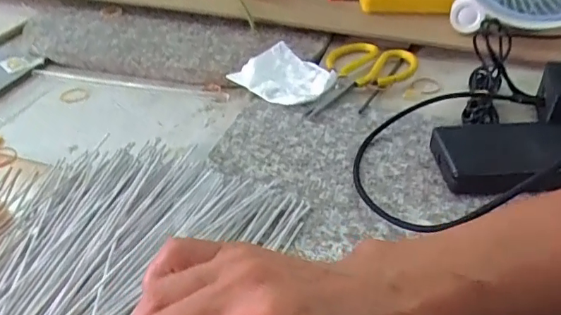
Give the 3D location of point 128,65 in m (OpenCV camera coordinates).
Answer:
(-0.197, -0.119, 0.651)

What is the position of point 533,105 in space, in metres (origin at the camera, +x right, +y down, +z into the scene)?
(0.259, -0.054, 0.513)

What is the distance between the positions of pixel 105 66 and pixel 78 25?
131mm

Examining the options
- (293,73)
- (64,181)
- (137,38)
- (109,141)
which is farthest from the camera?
(137,38)

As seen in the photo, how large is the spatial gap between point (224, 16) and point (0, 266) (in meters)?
0.490

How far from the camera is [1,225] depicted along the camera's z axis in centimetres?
41.7

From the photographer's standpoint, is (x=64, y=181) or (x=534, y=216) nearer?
(x=534, y=216)

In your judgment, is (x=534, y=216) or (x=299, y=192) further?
(x=299, y=192)

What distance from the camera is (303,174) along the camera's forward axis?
1.499 ft

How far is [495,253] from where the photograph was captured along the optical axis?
27.1cm

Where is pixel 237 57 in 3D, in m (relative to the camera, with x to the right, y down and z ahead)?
(-0.055, -0.127, 0.638)

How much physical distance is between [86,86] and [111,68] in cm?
4.6

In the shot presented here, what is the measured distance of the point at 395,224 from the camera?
1.271 ft

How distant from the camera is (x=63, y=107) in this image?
598 millimetres

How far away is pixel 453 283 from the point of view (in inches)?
10.14

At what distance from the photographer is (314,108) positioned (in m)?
0.531

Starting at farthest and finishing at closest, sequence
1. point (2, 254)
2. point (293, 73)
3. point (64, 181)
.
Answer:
point (293, 73), point (64, 181), point (2, 254)

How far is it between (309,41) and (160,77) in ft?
0.679

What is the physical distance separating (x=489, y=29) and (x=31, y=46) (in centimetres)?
59.8

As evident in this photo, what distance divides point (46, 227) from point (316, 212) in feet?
0.690

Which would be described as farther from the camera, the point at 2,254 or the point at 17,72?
the point at 17,72

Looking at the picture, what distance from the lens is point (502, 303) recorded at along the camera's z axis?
26.4 centimetres

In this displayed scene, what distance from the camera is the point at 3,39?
0.744 meters
